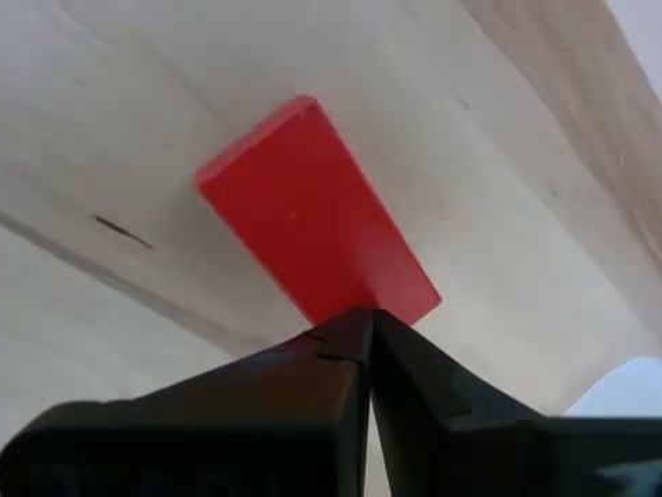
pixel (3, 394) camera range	4.0 in.
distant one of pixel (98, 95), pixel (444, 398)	Pixel (98, 95).
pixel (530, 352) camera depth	5.7 in.
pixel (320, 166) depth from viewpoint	3.6 in.
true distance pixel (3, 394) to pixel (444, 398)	4.0 in.
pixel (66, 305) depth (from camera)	3.9 in.
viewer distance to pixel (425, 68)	4.0 in.
